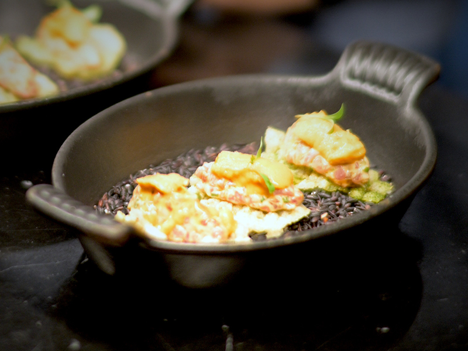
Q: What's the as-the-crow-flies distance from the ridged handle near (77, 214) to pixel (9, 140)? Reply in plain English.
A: About 126 mm apart.
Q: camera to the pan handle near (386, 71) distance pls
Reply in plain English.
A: I'd say 363 mm.
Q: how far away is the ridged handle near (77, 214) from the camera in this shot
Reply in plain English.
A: 257 mm, roughly.
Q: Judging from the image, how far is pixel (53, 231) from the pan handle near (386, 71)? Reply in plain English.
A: 191 mm or so.
